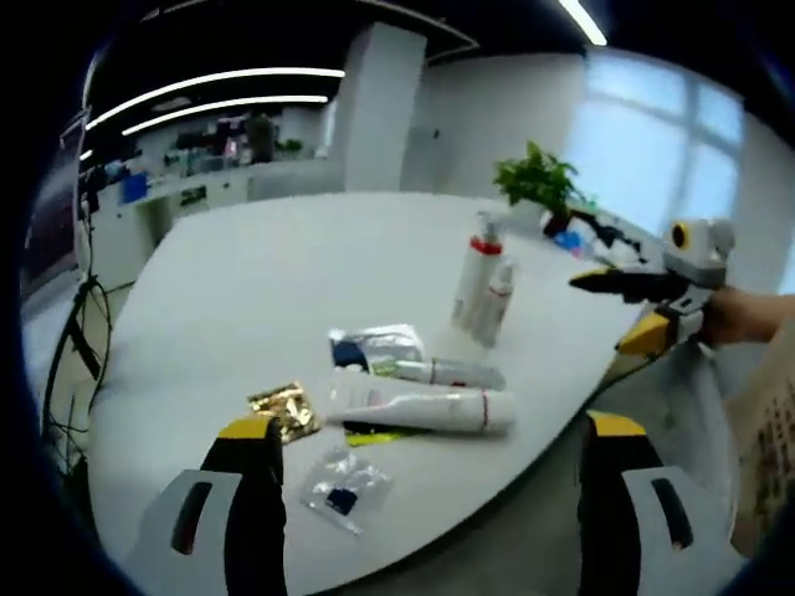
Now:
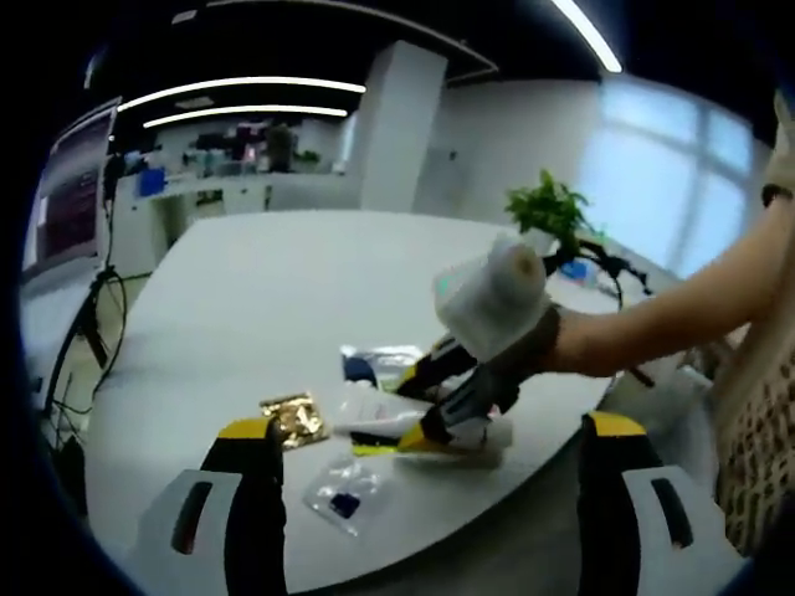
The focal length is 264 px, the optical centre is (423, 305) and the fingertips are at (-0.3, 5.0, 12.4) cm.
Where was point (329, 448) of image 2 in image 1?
[322, 441]
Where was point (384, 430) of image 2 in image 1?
[378, 417]
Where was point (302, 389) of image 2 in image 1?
[290, 380]
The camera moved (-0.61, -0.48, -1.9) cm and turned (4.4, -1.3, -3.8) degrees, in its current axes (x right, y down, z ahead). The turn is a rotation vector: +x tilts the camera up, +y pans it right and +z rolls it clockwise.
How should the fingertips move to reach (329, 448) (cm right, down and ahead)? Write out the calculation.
In image 1: (322, 441)
Lens distortion: too large to triangulate
Depth ~ 21.9 cm
Right of the camera ~ -9.1 cm
Down from the camera ~ 14.0 cm
From the fingertips = (right, down, depth) - fingertips = (-9.1, 14.0, 21.9) - (-0.3, 5.0, 12.4) = (-8.8, 9.0, 9.5) cm
Is that point where the fingertips would close? no
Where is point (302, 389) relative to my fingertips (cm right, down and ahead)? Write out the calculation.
In image 1: (290, 380)
Lens distortion: too large to triangulate
Depth ~ 27.2 cm
Right of the camera ~ -14.0 cm
Down from the camera ~ 9.7 cm
From the fingertips = (right, down, depth) - fingertips = (-14.0, 9.7, 27.2) - (-0.3, 5.0, 12.4) = (-13.7, 4.7, 14.8) cm
Is that point where the fingertips would close? no
